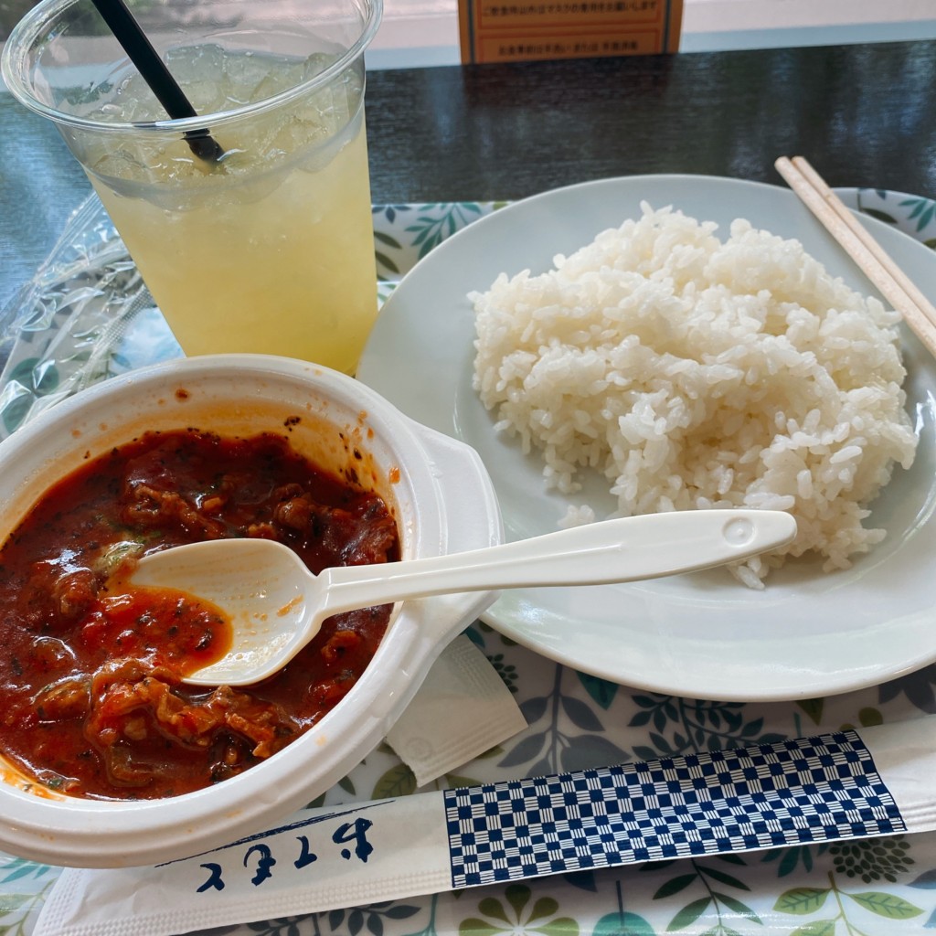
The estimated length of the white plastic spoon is 14.6 cm.
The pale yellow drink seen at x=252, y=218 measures 7.0 cm across.
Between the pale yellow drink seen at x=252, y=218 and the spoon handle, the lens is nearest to the spoon handle.
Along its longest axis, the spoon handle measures 10.3 cm.
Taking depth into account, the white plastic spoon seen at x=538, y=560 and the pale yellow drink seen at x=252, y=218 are 12.7 cm apart.
